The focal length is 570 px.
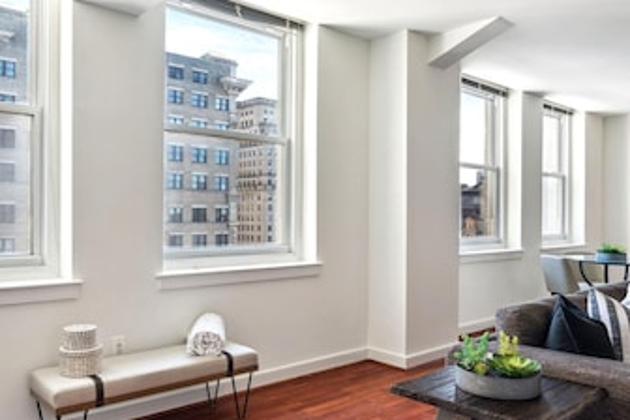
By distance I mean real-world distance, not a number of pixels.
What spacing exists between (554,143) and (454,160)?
3349 mm

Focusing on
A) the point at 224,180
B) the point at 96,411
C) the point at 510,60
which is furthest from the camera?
the point at 510,60

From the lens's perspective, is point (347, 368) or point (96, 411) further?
point (347, 368)

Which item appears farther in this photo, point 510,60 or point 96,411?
point 510,60

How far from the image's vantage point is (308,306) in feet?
13.8

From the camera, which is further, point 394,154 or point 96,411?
point 394,154

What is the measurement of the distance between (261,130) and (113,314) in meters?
1.70

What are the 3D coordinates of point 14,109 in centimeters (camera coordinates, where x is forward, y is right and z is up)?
(296, -163, 54)

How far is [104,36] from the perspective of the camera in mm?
3162

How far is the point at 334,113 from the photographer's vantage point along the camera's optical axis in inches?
173

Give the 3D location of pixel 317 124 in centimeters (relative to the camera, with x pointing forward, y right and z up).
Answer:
(426, 1, 64)

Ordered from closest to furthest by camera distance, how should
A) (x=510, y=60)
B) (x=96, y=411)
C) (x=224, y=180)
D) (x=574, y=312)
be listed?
(x=574, y=312) → (x=96, y=411) → (x=224, y=180) → (x=510, y=60)

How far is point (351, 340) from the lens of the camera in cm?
455

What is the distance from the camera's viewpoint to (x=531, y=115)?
6571 millimetres

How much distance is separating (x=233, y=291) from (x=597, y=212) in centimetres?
609

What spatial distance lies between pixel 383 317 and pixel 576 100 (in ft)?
14.0

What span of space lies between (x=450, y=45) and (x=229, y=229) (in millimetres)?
2215

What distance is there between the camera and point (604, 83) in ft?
20.3

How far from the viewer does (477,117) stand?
6.24m

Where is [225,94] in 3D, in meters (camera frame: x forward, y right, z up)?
(3.92, -0.63, 0.80)

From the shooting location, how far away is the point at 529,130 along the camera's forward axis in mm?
6551

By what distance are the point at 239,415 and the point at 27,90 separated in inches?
87.8

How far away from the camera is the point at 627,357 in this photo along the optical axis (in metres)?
2.56
